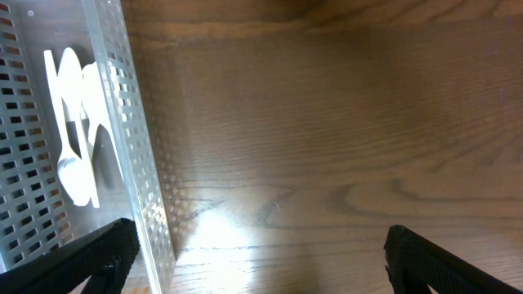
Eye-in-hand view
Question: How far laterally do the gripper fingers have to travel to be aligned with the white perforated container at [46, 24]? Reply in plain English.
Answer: Measured left/right from the fingertips, the white perforated container sits 22.0 centimetres left.

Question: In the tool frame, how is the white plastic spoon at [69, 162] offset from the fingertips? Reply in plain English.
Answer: The TCP reaches the white plastic spoon at [69, 162] after a tool-frame translation of 20.4 centimetres left, 6.2 centimetres down and 17.6 centimetres forward.

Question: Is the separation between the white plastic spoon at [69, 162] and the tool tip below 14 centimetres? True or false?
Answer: false

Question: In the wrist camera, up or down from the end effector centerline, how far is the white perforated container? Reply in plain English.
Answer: Relative to where the jaws point in the wrist view, the white perforated container is 7.2 centimetres up.

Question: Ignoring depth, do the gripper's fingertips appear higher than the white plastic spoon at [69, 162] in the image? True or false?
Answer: False.

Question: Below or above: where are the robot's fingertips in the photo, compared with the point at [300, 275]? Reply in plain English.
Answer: In the photo, the robot's fingertips are above the point at [300, 275].

